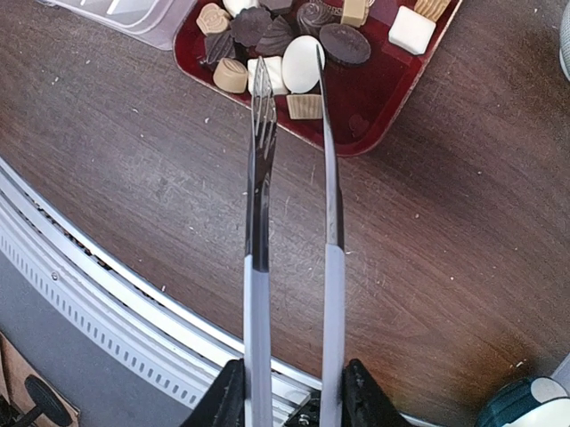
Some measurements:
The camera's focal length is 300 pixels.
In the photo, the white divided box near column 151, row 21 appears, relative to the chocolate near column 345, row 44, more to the left.
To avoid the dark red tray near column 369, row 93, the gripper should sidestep left.
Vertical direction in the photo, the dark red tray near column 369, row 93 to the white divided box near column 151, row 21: up.
